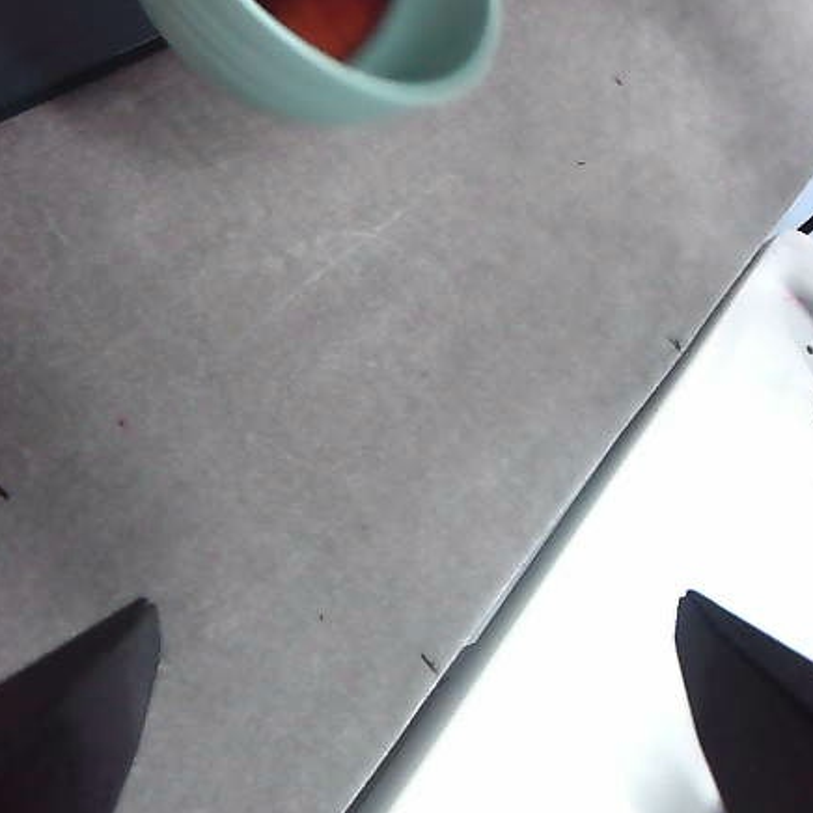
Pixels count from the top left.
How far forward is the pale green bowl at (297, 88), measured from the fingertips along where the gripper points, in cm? 17.2 centimetres.
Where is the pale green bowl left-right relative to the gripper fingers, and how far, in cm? Left 3.9 centimetres.
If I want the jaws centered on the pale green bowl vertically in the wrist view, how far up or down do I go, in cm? Up 7.4 centimetres.
